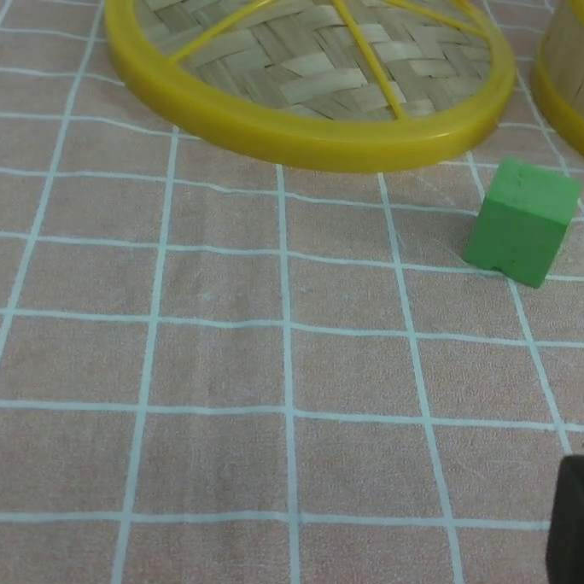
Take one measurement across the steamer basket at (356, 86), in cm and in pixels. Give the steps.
True size: about 19.9 cm
Edge pixels: (128, 86), (512, 86)
Size in pixels = 512 - 128 = 384 px
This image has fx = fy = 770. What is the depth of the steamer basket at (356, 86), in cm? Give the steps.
Depth = focal length * true size / size in pixels = 770 * 19.9 / 384 = 39.9 cm
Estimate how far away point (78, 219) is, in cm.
30.6
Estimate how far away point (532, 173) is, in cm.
32.1
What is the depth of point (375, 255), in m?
0.321
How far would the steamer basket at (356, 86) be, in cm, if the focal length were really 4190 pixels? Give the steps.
Depth = focal length * true size / size in pixels = 4190 * 19.9 / 384 = 217.1 cm
